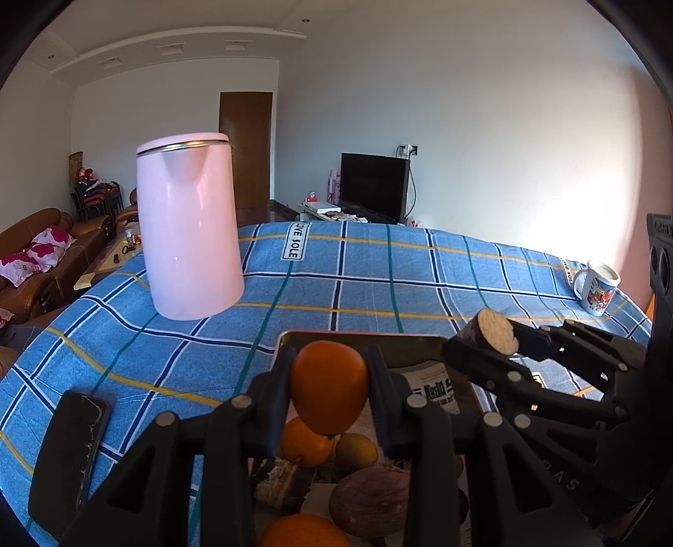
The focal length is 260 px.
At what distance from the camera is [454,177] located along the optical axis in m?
1.331

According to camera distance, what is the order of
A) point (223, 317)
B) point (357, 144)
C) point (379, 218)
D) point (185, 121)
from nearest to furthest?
point (223, 317) → point (379, 218) → point (357, 144) → point (185, 121)

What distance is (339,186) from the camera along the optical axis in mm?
2111

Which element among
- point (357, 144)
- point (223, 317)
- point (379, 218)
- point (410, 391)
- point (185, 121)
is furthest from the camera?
point (185, 121)

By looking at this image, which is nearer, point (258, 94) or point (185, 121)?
point (185, 121)

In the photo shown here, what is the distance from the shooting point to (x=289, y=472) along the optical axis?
115mm

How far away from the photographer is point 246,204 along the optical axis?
403.5 cm

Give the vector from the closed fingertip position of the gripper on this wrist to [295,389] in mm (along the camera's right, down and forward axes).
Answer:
(-13, 5, -36)

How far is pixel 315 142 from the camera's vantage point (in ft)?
8.669

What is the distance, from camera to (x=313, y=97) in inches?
96.60

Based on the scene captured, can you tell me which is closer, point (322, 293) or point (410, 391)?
point (410, 391)

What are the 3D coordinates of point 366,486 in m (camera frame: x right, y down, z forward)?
(0.019, 0.099, 0.099)

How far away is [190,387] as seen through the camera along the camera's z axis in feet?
0.627

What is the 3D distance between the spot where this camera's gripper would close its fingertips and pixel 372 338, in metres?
0.089

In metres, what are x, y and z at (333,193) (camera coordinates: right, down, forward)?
(0.039, -0.899, 2.341)

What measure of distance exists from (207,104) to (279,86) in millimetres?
1206

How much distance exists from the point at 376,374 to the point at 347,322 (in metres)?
0.202

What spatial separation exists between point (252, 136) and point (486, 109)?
3653mm

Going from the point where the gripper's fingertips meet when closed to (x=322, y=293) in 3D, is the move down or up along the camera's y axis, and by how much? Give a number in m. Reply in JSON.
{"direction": "up", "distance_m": 0.027}

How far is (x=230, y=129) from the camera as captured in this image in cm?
330.4

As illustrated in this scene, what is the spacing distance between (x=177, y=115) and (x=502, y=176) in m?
4.120

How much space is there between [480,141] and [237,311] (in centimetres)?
151.4

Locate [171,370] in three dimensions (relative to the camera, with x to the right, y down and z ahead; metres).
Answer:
(-0.151, 0.079, 0.205)

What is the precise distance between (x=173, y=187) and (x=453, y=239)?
447mm

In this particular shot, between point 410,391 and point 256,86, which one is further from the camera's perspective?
point 256,86

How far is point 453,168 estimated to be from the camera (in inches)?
51.74

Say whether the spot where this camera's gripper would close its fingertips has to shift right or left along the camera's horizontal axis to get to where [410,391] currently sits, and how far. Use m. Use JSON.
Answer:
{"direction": "right", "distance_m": 0.029}
